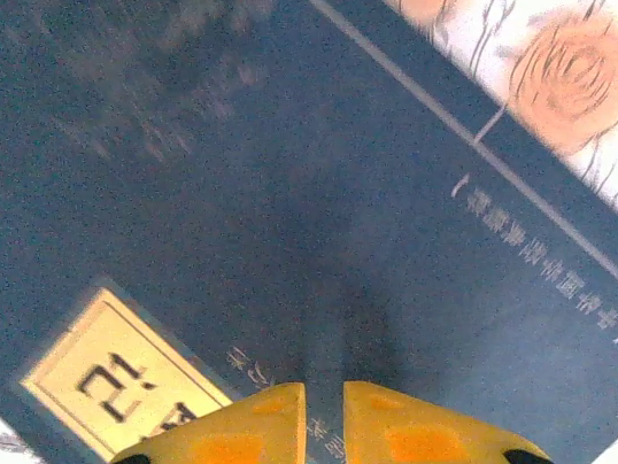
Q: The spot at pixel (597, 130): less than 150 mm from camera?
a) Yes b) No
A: a)
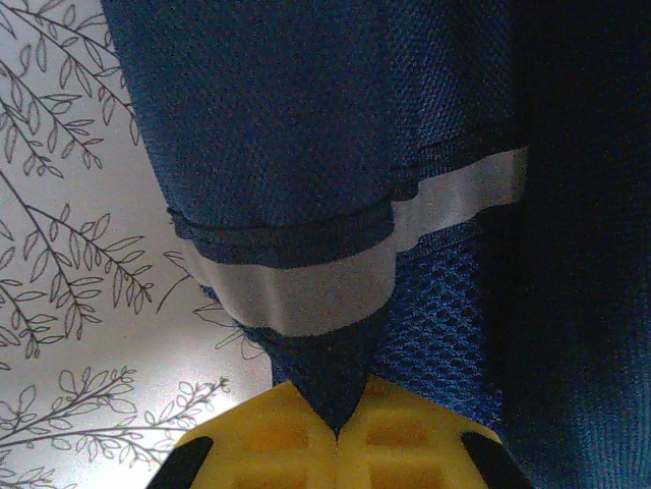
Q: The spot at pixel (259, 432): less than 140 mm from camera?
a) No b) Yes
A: b)
